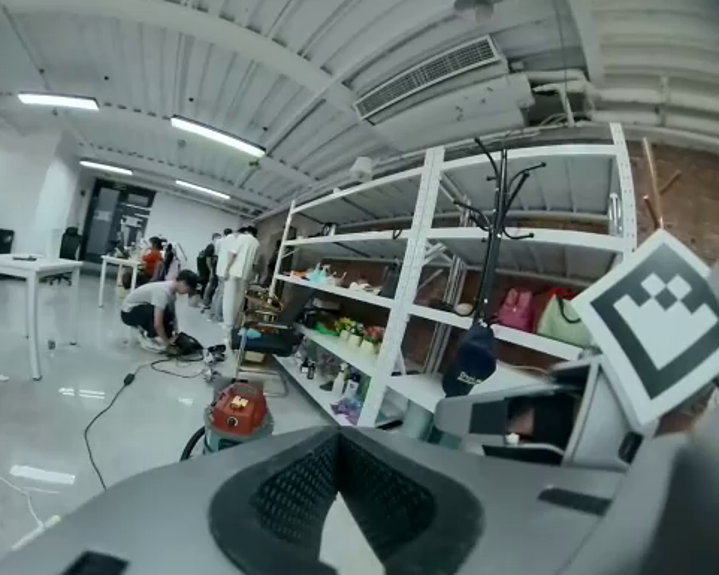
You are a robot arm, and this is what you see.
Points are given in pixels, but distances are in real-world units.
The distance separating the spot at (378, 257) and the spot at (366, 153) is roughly 5.4 ft.
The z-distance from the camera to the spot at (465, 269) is 5.4 ft.
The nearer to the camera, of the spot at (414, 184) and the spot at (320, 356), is the spot at (414, 184).
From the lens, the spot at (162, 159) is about 11.5 ft away.
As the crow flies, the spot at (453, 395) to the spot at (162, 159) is 20.1 ft.
